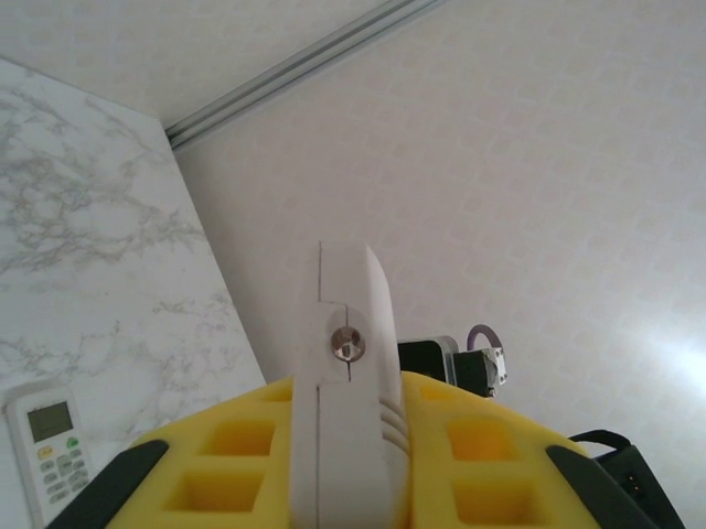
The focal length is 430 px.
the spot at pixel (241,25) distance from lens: 62.9 cm
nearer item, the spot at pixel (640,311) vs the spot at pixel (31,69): the spot at pixel (31,69)
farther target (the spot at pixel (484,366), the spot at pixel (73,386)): the spot at pixel (73,386)
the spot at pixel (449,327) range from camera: 73.3 cm
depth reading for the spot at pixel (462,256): 72.4 cm
